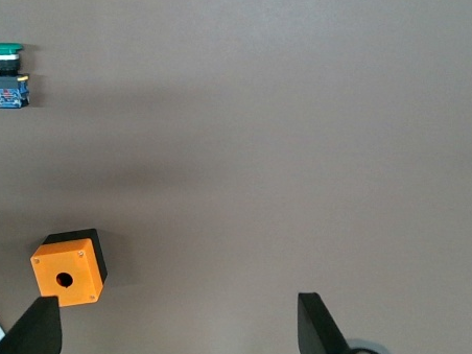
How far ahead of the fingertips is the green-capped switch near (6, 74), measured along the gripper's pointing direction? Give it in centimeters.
Measured along the approach axis, the fingertips are short of the green-capped switch near (6, 74) by 34.4 cm.
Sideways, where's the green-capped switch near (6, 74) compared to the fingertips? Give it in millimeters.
The horizontal offset in the image from the tool tip to the green-capped switch near (6, 74) is 229 mm left.
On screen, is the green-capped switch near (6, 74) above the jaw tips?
Yes.
